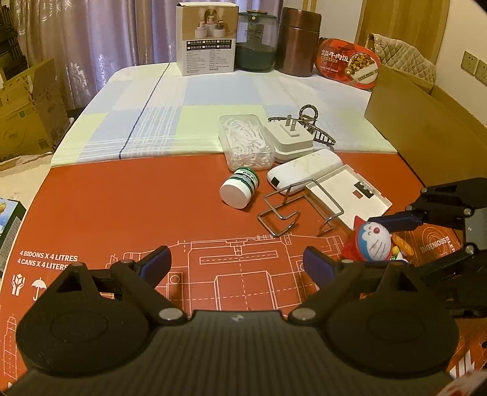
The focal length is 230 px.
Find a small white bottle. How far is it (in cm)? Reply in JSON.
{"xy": [237, 190], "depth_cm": 21.6}
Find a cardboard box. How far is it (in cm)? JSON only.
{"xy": [205, 26], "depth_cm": 40.6}
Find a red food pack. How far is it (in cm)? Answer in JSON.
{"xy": [340, 61], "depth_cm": 52.0}
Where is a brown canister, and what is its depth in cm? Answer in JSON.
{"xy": [300, 25], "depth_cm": 44.1}
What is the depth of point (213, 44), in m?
0.445
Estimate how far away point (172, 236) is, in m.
0.205
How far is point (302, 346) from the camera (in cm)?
4.7
